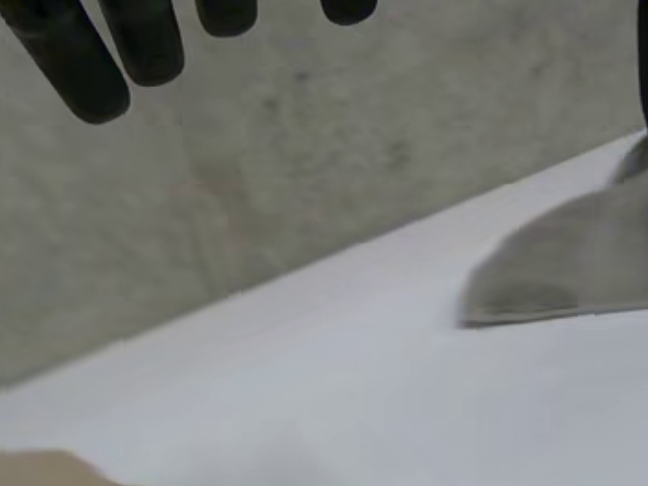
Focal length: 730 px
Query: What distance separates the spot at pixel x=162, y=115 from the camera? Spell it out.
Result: Six hundred twenty millimetres.
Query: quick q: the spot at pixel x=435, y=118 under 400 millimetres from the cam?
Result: No.
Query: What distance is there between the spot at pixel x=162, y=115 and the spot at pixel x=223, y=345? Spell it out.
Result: Two hundred seventeen millimetres.
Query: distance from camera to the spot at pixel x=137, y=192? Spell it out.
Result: Six hundred sixteen millimetres.
